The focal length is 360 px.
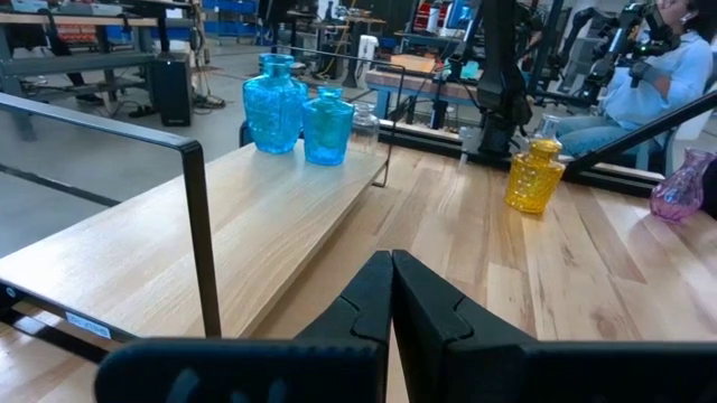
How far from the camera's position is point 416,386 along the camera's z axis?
0.08 metres

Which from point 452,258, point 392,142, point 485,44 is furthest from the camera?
point 392,142

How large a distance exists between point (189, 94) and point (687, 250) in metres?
3.63

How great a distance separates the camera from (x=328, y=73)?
5685mm

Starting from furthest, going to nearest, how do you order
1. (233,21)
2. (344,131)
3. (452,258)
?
(233,21) > (344,131) > (452,258)

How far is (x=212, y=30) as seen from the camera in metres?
5.66

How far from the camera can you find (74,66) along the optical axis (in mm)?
2896

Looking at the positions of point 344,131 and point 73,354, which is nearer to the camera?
point 73,354

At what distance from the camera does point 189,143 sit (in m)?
0.15

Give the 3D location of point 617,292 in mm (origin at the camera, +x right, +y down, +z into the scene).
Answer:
(278, 95, 389)

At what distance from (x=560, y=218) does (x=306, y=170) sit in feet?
1.25

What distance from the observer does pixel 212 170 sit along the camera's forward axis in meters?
0.44

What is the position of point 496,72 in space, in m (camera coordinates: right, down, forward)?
(0.235, -0.229, 0.624)

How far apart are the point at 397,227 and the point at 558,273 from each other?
19.2cm

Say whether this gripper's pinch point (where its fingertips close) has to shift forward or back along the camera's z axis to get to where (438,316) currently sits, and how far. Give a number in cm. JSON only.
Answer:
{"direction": "back", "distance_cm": 4.3}

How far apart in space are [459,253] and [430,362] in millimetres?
372

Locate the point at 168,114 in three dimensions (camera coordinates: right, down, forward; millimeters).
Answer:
(-1778, -833, 3336)

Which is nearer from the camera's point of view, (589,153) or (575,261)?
(575,261)

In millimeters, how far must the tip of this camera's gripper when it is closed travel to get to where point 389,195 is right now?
436

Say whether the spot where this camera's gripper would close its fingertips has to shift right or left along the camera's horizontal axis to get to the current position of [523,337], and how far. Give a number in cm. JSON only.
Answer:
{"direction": "right", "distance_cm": 1.7}

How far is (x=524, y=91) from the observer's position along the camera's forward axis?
648mm

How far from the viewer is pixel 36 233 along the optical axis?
1666mm

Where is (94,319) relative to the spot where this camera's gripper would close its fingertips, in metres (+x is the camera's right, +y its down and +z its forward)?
(-0.177, 0.053, 0.116)

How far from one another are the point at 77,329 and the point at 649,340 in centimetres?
48.2

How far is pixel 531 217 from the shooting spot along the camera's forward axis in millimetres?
527

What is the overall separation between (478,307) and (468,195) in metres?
0.53

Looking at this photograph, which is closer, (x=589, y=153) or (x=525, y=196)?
(x=525, y=196)
